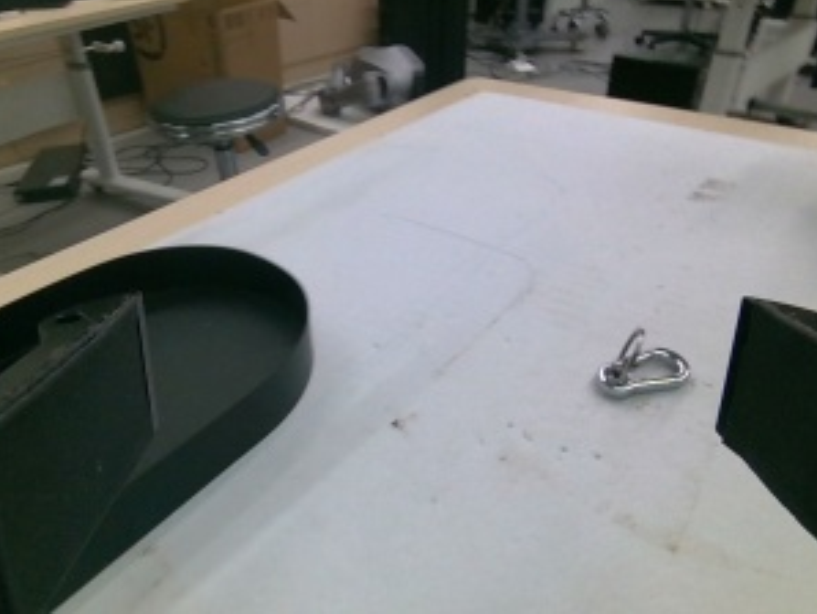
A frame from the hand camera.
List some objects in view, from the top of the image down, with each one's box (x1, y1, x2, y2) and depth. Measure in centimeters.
- black round stool: [148, 79, 282, 178]; 131.4 cm
- silver metal carabiner: [598, 329, 691, 400]; 28.6 cm

